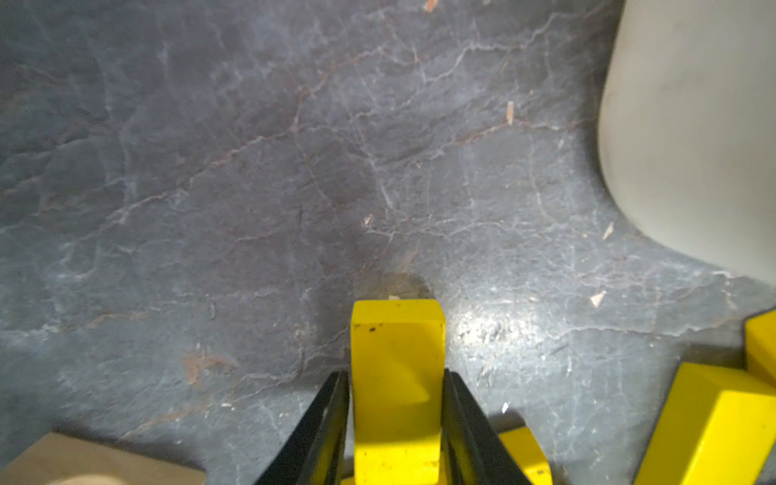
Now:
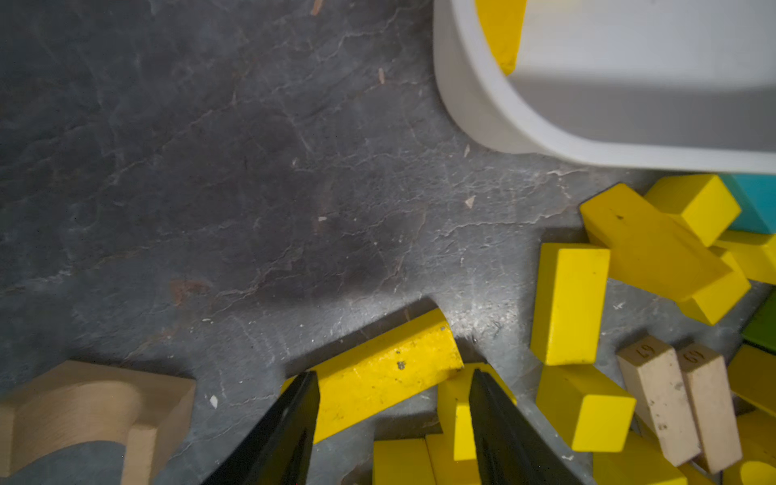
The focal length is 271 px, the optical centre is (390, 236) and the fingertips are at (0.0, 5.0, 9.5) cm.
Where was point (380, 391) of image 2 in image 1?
out of view
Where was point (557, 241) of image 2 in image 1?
[702, 363]
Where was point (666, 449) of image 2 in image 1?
out of view
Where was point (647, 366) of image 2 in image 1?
out of view
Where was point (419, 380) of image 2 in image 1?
out of view
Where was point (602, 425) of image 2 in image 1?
out of view
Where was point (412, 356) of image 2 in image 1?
out of view
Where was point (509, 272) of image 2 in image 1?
[628, 392]
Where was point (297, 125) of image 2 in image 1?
[379, 170]
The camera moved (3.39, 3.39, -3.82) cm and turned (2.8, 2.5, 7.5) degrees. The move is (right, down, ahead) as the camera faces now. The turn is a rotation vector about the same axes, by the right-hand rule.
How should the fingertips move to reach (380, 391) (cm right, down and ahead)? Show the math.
Same point in image 1: out of view, so can't triangulate
Depth by eye ≈ 13.7 cm
Right of the camera ≈ -0.5 cm
Down from the camera ≈ 7.4 cm
From the fingertips = (right, down, depth) - fingertips = (-0.5, 7.4, 13.7) - (0.0, 5.0, 9.5) = (-0.5, 2.4, 4.2) cm
Is that point where the fingertips would close? no
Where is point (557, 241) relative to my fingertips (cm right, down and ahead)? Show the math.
Same point in image 1: (702, 363)
Lens distortion: small
Corrected for the turn = (702, 363) rotated by (-2.8, -2.5, -7.5) degrees = (696, 332)
Shift in x = 696 - 557 = 139 px
Pixels from centre = 696 - 390 = 306 px
Depth = (focal length · move right - pixels from centre · move ahead) / shift = (271 · 3.39 - 306 · (-3.82)) / 139 = (918.69 - (-1168.92)) / 139 = 2087.61 / 139 = 15.0 cm
Right of the camera = (x - centre x) · depth / focal length = (557 - 390) · 15.0 / 271 = 9.2 cm
Down from the camera = (y - centre y) · depth / focal length = (241 - 236) · 15.0 / 271 = 0.3 cm
From the fingertips = (right, down, depth) - fingertips = (9.2, 0.3, 15.0) - (0.0, 5.0, 9.5) = (9.2, -4.7, 5.5) cm
Is that point where the fingertips would close? no
